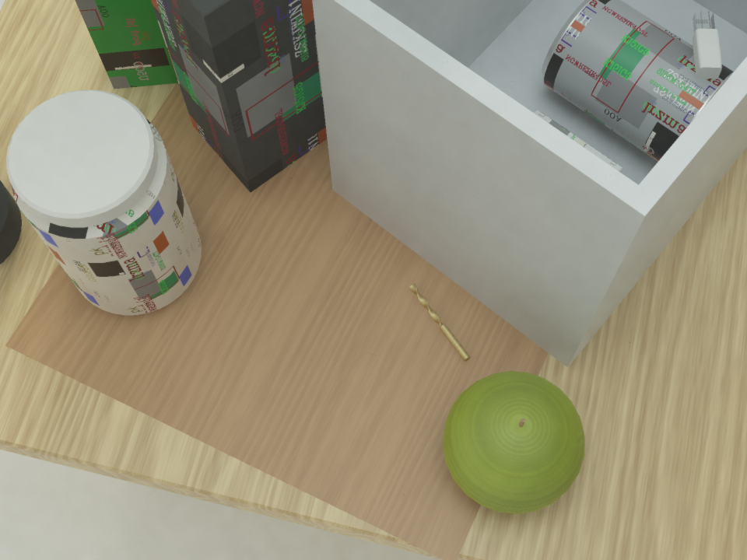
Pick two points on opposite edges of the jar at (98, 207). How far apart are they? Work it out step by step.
Actual size ~ 8.6 cm
Endpoints: (46, 246), (168, 157)
Size in the image = sqrt((168 - 46)**2 + (246 - 157)**2) = 151 px
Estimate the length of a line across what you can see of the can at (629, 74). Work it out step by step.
Actual size ~ 7.2 cm
Endpoints: (599, 121), (662, 27)
Size in the image = sqrt((662 - 599)**2 + (121 - 27)**2) = 113 px
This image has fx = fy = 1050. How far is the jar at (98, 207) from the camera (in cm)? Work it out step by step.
Depth = focal length * actual size / size in the image = 1050 * 8.6 / 151 = 59.8 cm
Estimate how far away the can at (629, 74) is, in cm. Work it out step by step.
Depth = focal length * actual size / size in the image = 1050 * 7.2 / 113 = 66.9 cm
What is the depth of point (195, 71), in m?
0.632
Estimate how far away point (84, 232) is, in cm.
57.3
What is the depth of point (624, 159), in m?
0.726
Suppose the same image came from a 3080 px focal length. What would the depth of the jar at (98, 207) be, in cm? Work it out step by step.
Depth = focal length * actual size / size in the image = 3080 * 8.6 / 151 = 175.4 cm
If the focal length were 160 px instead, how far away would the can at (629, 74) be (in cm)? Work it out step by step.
Depth = focal length * actual size / size in the image = 160 * 7.2 / 113 = 10.2 cm
